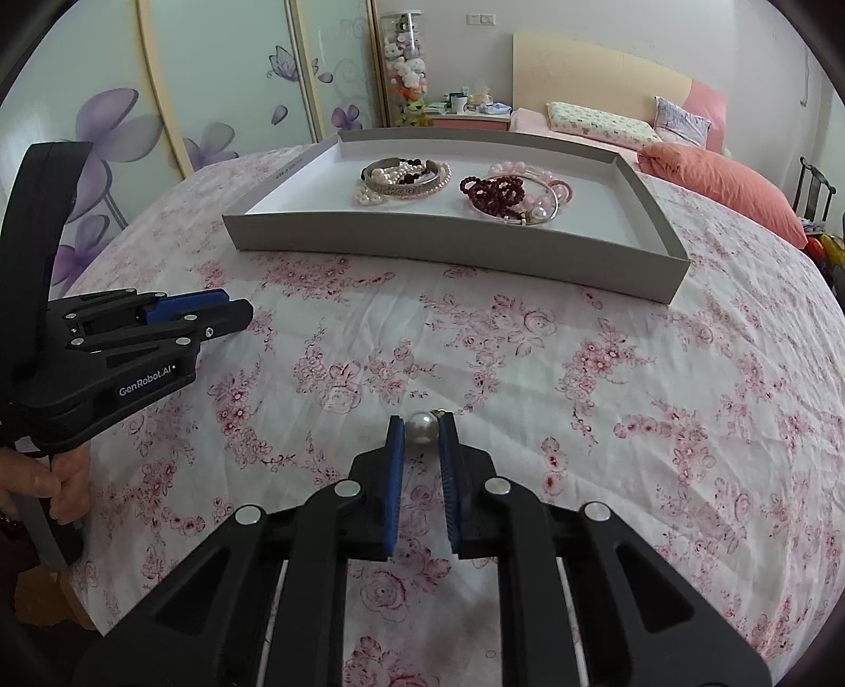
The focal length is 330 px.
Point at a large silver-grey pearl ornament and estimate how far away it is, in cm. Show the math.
Pixel: (421, 430)
Edges: (421, 411), (421, 445)
Apparent size = 445 - 411 = 34 px
Physical size ≈ 1.3 cm
Depth = focal length * physical size / apparent size = 330 * 1.3 / 34 = 12.6 cm
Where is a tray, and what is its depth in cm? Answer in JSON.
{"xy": [620, 228], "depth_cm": 21.2}
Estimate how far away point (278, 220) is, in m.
0.193
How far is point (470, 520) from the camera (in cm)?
6.6
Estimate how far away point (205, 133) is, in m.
0.735
